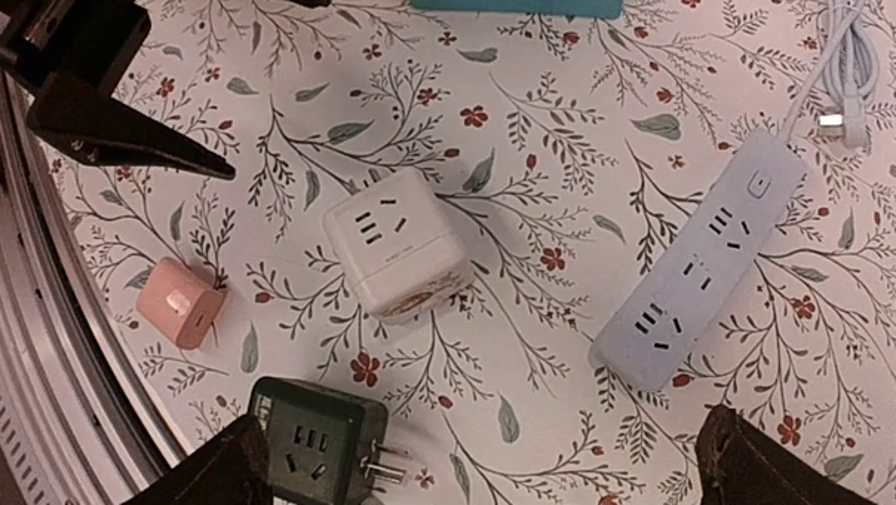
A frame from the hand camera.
Question: As the camera sees it, are both 'the gripper isn't right of the adapter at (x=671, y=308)' and 'the adapter isn't left of the gripper' true?
Answer: Yes.

Question: Suppose the adapter is rotated so it points at the white plug at (x=401, y=251). Does it then point left or right in the camera's view?
Answer: Left.

Question: If a robot told to pick up whichever of the white plug at (x=401, y=251) or the pink plug at (x=180, y=303) is on the left grabbed the wrong one, which did it grab?
Answer: The white plug.

